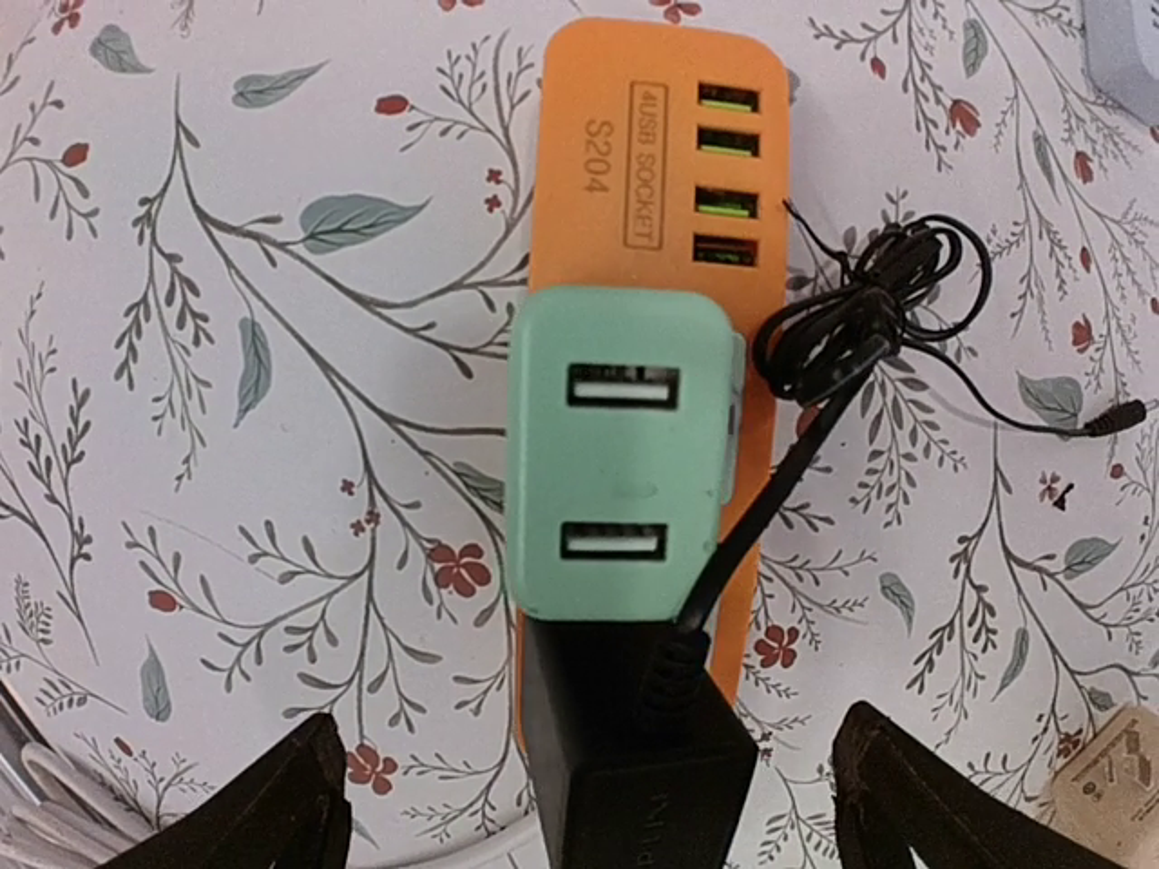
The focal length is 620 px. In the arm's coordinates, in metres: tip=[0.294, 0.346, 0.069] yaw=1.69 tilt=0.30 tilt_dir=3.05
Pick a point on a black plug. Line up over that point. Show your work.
Black plug: pixel (634, 797)
Where the gripper would land: (589, 750)
Error right in the picture ≈ 0.005 m
Error up in the picture ≈ 0.002 m
Picture right, in the arm's axes = (cos(yaw), sin(yaw)) = (cos(1.69), sin(1.69)) = (-0.119, 0.993)
Picture up, in the arm's axes = (-sin(yaw), cos(yaw)) = (-0.993, -0.119)
Move = error right × picture right + error up × picture up = 0.005 × (-0.119, 0.993) + 0.002 × (-0.993, -0.119) = (-0.003, 0.005) m
Goal = tip + move = (0.294, 0.346) + (-0.003, 0.005) = (0.291, 0.351) m
Length of the move = √((-0.003)² + 0.005²) = 0.006 m
Lined up before moving (within 0.02 m)? 0.006 < 0.02, so yes
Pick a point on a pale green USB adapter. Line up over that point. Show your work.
Pale green USB adapter: pixel (622, 399)
Where the gripper would land: (589, 750)
Error right in the picture ≈ 0.006 m
Error up in the picture ≈ 0.057 m
Picture right, in the arm's axes = (cos(yaw), sin(yaw)) = (cos(1.69), sin(1.69)) = (-0.119, 0.993)
Picture up, in the arm's axes = (-sin(yaw), cos(yaw)) = (-0.993, -0.119)
Move = error right × picture right + error up × picture up = 0.006 × (-0.119, 0.993) + 0.057 × (-0.993, -0.119) = (-0.057, -0.001) m
Goal = tip + move = (0.294, 0.346) + (-0.057, -0.001) = (0.237, 0.345) m
Length of the move = √((-0.057)² + (-0.001)²) = 0.057 m
Lined up before moving (within 0.02 m)? 0.057 ≥ 0.02, so no
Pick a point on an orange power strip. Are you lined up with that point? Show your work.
Orange power strip: pixel (661, 176)
Where the gripper would land: (589, 750)
Error right in the picture ≈ 0.018 m
Error up in the picture ≈ 0.097 m
Picture right, in the arm's axes = (cos(yaw), sin(yaw)) = (cos(1.69), sin(1.69)) = (-0.119, 0.993)
Picture up, in the arm's axes = (-sin(yaw), cos(yaw)) = (-0.993, -0.119)
Move = error right × picture right + error up × picture up = 0.018 × (-0.119, 0.993) + 0.097 × (-0.993, -0.119) = (-0.098, 0.006) m
Goal = tip + move = (0.294, 0.346) + (-0.098, 0.006) = (0.196, 0.352) m
Length of the move = √((-0.098)² + 0.006²) = 0.098 m
Lined up (within 0.02 m)? 0.098 ≥ 0.02, so no
